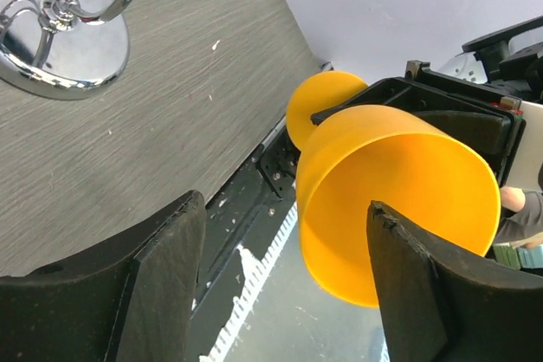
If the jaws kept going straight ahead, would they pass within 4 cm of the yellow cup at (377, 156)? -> No
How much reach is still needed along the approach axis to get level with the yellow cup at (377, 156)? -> Approximately 4.3 cm
